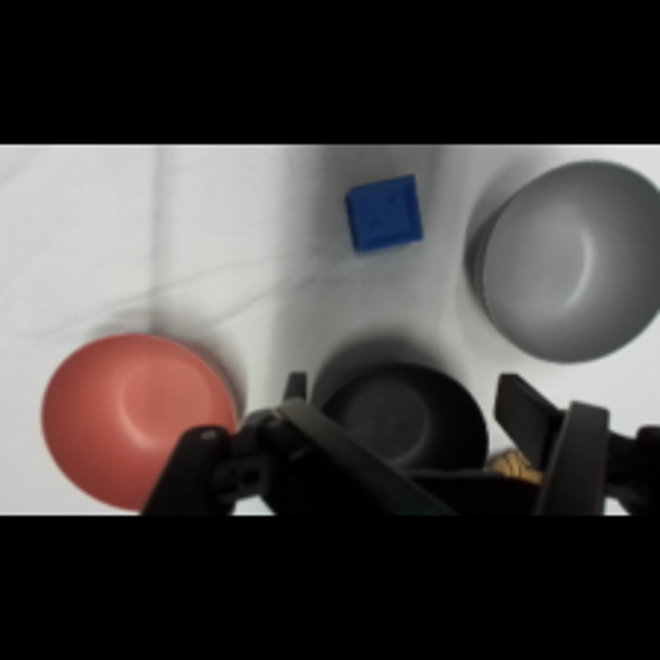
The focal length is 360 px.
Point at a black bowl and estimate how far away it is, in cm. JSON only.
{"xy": [399, 413], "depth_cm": 39.5}
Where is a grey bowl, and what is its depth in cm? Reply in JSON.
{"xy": [573, 260], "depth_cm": 37.1}
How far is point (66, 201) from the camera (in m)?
0.341
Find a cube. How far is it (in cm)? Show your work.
Pixel: (384, 213)
Endpoints: (377, 181), (390, 244)
Size in the image = √((390 − 377)² + (244 − 181)²) = 64 px
Physical size ≈ 5.5 cm
Distance = focal length × physical size ÷ size in the image = 360 × 5.5 ÷ 64 = 30.9 cm
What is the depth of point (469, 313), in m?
0.381
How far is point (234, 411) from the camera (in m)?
0.330
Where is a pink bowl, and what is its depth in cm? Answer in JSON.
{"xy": [137, 416], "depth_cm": 38.2}
